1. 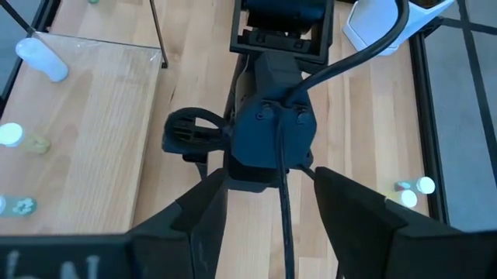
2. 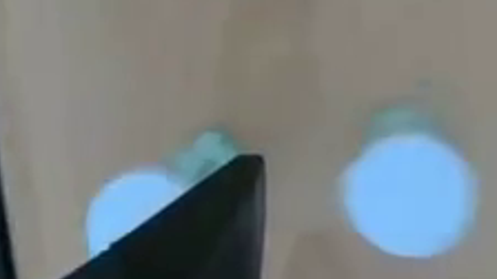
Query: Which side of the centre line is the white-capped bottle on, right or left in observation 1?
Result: left
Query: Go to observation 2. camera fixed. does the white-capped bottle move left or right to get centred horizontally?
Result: left
